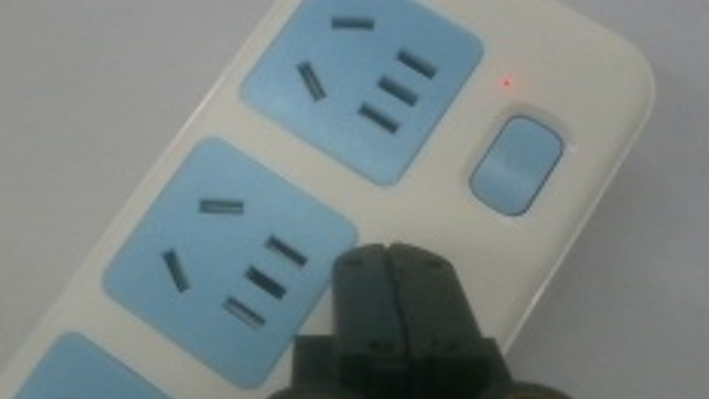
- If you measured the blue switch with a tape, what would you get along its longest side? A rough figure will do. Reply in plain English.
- The actual length of the blue switch is close to 0.02 metres.
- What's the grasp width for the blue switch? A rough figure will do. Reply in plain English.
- The blue switch is roughly 0.01 metres across.
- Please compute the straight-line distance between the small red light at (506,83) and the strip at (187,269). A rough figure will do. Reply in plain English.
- The strip lies at a distance from the small red light of about 0.07 metres.
